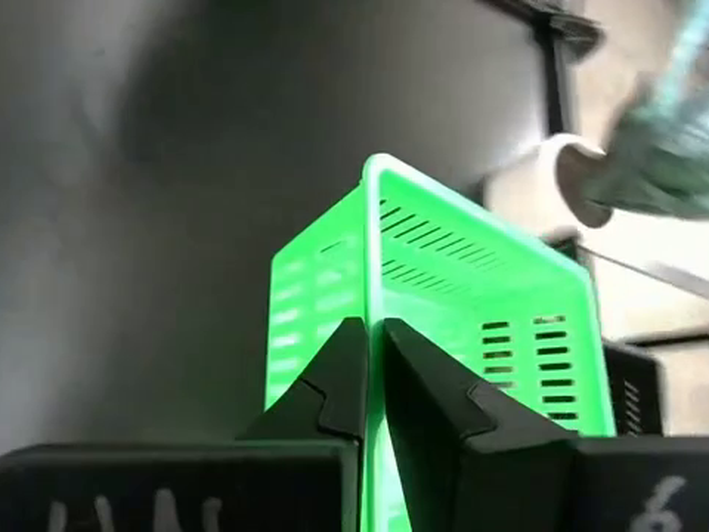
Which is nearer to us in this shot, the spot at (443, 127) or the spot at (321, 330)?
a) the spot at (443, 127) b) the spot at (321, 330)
b)
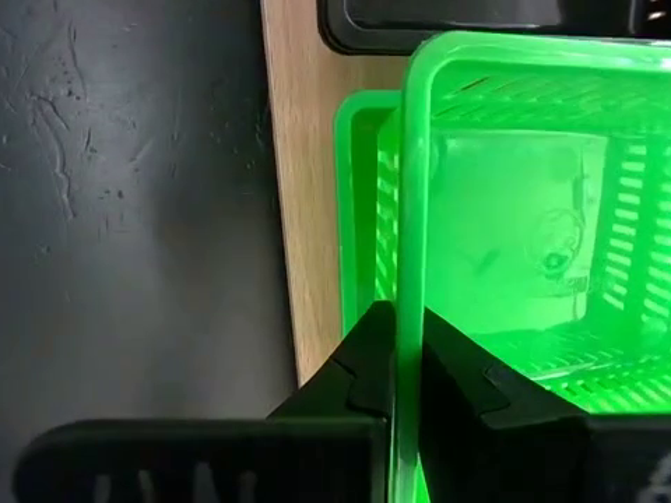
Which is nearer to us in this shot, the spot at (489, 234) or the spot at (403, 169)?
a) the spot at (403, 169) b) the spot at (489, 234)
a)
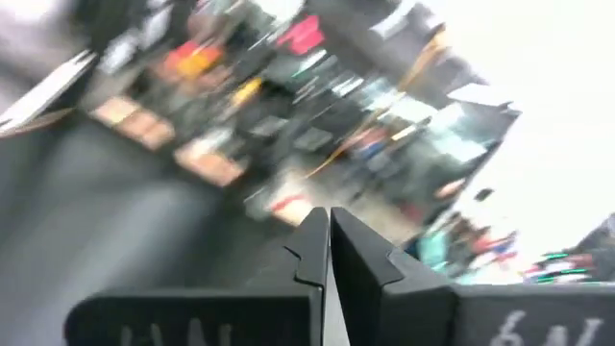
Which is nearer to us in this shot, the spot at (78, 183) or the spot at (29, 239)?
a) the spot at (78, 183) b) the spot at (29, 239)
b)
